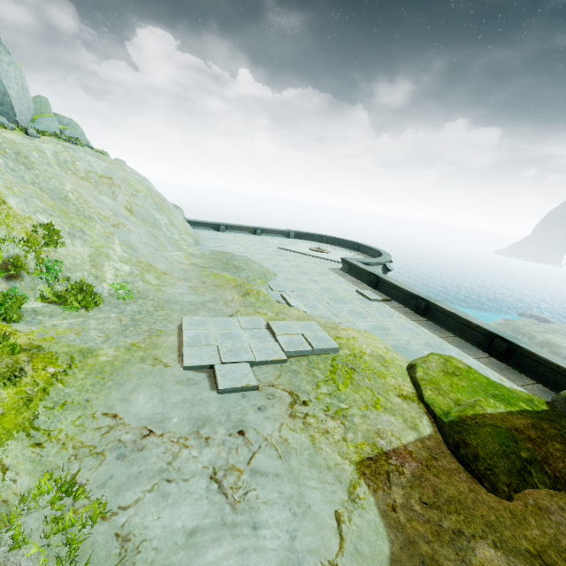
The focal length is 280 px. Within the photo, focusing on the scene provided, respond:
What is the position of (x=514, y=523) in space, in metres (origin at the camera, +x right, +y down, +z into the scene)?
(3.25, 3.39, 3.98)

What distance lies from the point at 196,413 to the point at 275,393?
62.9 inches

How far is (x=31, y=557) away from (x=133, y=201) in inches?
717

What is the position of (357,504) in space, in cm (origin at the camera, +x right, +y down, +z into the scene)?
(103, 307, 392)

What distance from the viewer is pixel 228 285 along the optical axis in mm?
11703

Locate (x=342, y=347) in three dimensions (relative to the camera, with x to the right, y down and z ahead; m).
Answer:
(1.71, 1.83, 8.09)

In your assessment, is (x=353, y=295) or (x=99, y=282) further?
(x=353, y=295)

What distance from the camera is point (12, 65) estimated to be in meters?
18.2

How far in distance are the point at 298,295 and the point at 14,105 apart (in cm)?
2227

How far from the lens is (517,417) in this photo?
18.9 ft

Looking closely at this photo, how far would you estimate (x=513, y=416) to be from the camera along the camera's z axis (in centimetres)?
577

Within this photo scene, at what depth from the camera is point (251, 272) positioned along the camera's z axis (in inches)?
563

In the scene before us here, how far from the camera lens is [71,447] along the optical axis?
164 inches

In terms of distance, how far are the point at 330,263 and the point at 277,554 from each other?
19292 mm

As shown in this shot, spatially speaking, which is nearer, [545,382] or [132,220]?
[545,382]

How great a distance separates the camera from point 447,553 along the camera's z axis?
3.51 meters

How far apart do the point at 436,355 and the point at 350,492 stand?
16.7ft

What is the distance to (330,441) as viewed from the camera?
487 centimetres

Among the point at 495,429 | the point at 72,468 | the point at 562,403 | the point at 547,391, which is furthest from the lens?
the point at 547,391

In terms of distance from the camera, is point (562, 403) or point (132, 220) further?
point (132, 220)

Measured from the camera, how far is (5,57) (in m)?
17.7

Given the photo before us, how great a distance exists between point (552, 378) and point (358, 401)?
24.2 ft

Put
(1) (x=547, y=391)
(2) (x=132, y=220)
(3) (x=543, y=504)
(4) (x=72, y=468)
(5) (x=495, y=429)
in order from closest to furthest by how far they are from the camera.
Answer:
(4) (x=72, y=468)
(3) (x=543, y=504)
(5) (x=495, y=429)
(1) (x=547, y=391)
(2) (x=132, y=220)
